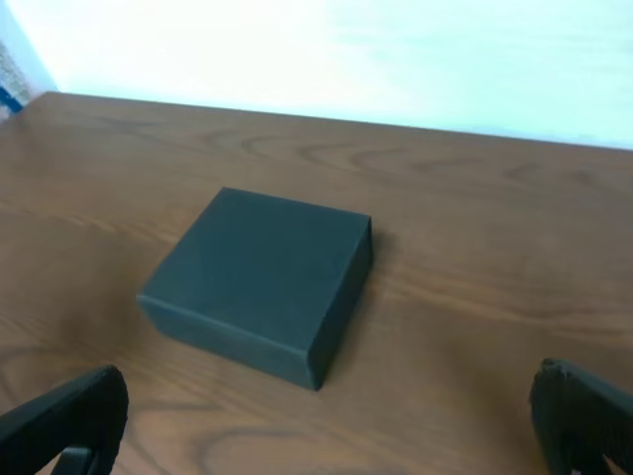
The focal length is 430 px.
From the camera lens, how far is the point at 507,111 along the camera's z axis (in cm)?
67.3

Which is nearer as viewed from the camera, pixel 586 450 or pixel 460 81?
pixel 586 450

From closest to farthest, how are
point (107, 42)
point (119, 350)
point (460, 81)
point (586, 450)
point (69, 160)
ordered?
point (586, 450)
point (119, 350)
point (460, 81)
point (69, 160)
point (107, 42)

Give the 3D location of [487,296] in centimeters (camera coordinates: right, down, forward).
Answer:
(19.8, 6.8, 49.3)

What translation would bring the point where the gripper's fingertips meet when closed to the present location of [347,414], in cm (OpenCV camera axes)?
(3.0, 14.1, 32.9)

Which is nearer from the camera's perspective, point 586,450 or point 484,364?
point 586,450

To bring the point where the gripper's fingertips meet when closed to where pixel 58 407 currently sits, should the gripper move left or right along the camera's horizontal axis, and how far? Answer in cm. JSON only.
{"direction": "left", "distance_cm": 4.6}

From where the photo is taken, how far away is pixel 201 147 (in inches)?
30.59

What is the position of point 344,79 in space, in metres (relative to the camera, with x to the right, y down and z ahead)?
(0.050, -0.274, 0.741)

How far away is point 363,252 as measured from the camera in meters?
0.488

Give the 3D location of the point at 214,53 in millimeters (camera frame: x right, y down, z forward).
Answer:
(-192, -347, 805)

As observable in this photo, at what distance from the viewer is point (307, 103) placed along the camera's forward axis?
2.635 ft

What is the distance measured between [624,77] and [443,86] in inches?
9.63

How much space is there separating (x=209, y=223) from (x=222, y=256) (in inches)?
2.34

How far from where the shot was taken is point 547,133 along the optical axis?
2.210 feet

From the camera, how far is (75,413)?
0.259ft

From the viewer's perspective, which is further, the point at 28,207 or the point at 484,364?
the point at 28,207

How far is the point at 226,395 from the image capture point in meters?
0.454

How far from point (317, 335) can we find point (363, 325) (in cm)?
10.6

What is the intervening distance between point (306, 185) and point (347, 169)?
0.234 feet

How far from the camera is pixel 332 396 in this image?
0.438 meters

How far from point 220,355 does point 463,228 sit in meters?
0.346

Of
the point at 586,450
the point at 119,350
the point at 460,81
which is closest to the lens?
the point at 586,450

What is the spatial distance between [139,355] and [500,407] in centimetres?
39.6

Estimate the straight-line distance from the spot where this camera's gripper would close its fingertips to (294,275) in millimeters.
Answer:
349

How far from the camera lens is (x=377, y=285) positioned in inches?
20.64

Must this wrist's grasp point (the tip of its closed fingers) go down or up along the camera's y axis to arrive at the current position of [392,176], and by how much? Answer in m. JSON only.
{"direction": "up", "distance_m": 0.129}
